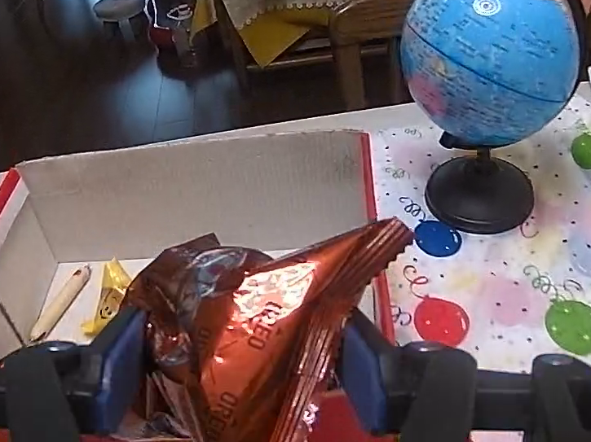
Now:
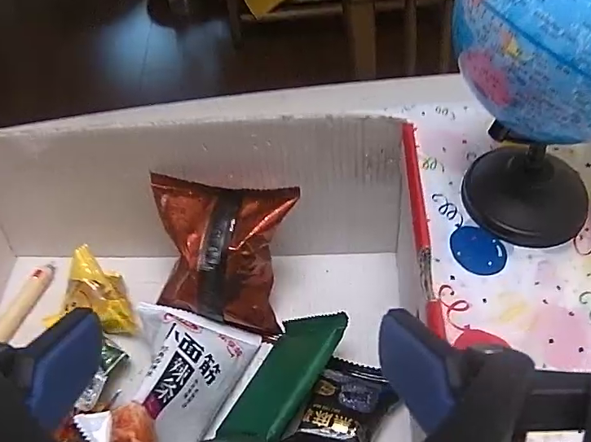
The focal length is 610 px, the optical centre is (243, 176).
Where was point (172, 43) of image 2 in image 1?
[183, 95]
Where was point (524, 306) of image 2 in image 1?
[475, 278]
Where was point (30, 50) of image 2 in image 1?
[47, 105]
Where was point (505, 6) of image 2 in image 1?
[433, 37]
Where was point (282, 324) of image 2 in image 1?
hidden
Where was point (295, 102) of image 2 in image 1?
[287, 132]
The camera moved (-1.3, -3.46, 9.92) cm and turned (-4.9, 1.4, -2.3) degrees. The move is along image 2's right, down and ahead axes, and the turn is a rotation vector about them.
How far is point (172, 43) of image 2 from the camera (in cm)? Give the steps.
Same point in image 1: (183, 95)
Lens distortion: small
Without the rotation = (183, 95) rotated by (4.9, -1.4, 2.3) degrees = (171, 38)
Disparity in y = 38 - 43 = -5 px, too small to triangulate
Depth ≈ 226.3 cm
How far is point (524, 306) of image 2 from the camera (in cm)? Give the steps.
Same point in image 1: (475, 278)
Lens distortion: too large to triangulate
Depth ≈ 34.8 cm
